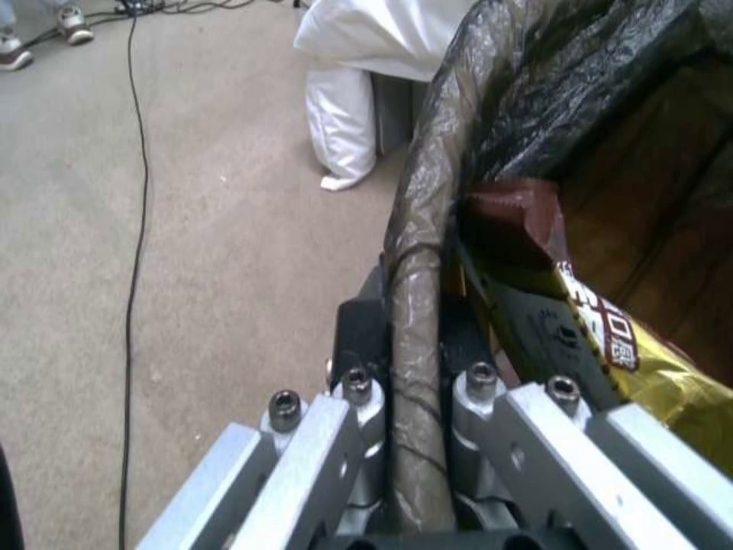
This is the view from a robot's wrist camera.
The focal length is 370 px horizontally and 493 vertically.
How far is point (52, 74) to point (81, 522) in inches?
52.0
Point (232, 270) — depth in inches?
29.6
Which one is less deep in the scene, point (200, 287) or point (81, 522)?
point (81, 522)
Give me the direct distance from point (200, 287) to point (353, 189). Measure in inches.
15.0
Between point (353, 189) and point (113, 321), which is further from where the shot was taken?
point (353, 189)
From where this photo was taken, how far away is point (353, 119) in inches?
33.3
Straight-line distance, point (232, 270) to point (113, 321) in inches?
8.6
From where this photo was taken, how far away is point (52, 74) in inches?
50.7
